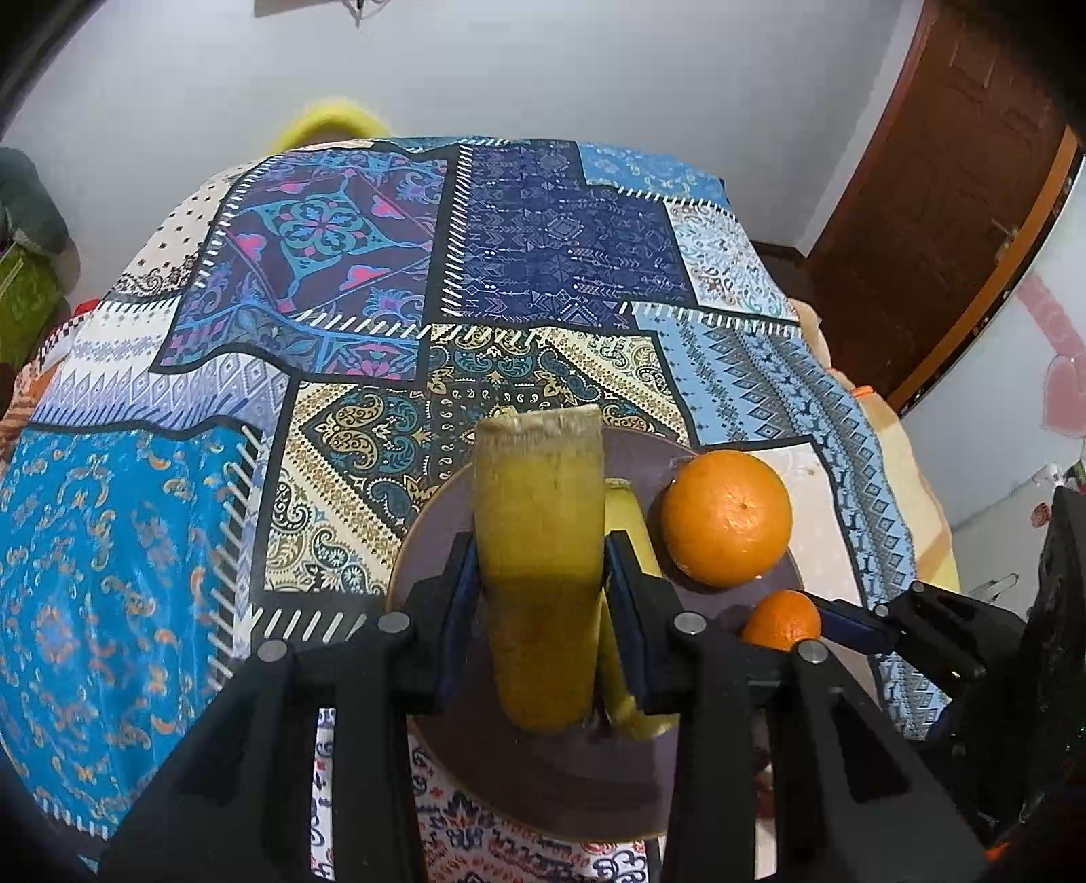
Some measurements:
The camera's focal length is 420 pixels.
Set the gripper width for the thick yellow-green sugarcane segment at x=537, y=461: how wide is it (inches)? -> Roughly 1.2 in
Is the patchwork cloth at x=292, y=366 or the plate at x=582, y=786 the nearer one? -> The plate
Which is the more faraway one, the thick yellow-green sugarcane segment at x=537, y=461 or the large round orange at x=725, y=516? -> The large round orange
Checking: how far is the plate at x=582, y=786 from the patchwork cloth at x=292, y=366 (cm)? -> Roughly 25.1 cm
